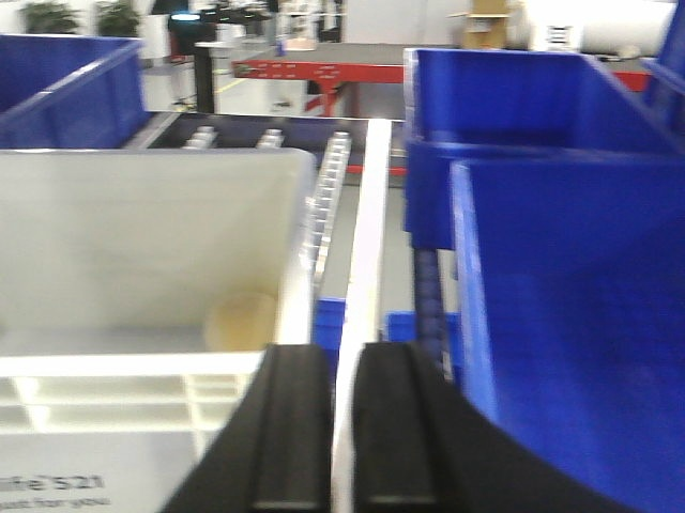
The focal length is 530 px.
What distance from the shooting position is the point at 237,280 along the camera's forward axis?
0.570 meters

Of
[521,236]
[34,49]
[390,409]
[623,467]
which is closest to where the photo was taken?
[390,409]

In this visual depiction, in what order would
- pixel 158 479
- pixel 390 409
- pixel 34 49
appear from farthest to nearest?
1. pixel 34 49
2. pixel 158 479
3. pixel 390 409

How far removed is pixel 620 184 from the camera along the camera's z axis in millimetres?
640

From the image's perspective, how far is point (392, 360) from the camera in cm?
10.5

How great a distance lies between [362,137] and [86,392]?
0.962 metres

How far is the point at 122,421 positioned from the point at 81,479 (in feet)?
0.198

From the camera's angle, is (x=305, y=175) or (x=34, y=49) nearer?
(x=305, y=175)

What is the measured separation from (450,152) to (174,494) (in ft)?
2.221

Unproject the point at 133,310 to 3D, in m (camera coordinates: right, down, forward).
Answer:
(-0.227, 0.077, 0.578)

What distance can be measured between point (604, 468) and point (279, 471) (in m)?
0.471

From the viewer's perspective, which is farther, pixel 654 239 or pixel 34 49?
pixel 34 49

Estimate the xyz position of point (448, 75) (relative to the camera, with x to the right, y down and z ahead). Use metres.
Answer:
(0.215, -0.334, 1.083)

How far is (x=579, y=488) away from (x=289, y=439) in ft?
0.137

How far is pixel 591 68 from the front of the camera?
39.81 inches

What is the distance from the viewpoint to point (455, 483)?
7.1cm

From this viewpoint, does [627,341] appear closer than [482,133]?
Yes

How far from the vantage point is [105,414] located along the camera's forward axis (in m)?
0.302

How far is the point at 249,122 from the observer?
1194 mm

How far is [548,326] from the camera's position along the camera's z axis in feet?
2.092

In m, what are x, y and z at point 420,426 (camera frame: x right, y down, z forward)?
(0.013, 0.031, 0.087)

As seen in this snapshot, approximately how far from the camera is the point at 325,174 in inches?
38.58

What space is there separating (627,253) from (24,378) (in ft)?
2.188
